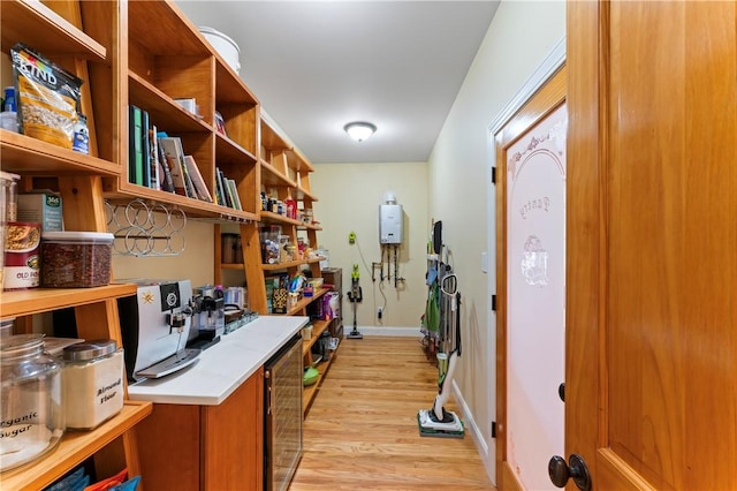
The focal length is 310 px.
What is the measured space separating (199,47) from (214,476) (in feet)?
5.80

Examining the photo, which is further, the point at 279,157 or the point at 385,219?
the point at 385,219

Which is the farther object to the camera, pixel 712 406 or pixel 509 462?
pixel 509 462

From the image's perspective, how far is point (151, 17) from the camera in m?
1.26

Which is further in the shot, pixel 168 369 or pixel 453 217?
pixel 453 217

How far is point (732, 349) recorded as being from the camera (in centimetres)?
37

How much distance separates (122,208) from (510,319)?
1.95 m

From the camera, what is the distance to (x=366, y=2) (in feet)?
5.42

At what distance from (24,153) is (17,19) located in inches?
14.3

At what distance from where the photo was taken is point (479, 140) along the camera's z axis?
2.11m

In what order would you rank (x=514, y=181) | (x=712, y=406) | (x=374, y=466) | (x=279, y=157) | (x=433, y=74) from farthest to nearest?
(x=279, y=157), (x=433, y=74), (x=374, y=466), (x=514, y=181), (x=712, y=406)

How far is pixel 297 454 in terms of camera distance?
192 centimetres

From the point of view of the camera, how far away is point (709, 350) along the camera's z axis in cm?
39

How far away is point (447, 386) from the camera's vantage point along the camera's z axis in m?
2.31

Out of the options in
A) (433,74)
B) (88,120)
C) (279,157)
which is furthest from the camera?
(279,157)

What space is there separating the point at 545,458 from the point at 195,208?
1.83m

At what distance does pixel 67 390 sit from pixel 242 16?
1923mm

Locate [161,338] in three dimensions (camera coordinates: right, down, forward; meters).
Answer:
(-0.78, 0.35, 1.17)

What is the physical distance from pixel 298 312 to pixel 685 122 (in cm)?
277

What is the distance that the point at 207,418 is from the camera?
1027 mm

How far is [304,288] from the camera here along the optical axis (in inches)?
113

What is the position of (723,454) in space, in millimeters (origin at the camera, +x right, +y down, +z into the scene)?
(431, 254, 374)

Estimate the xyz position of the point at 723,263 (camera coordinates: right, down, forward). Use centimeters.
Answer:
(44, 2, 38)
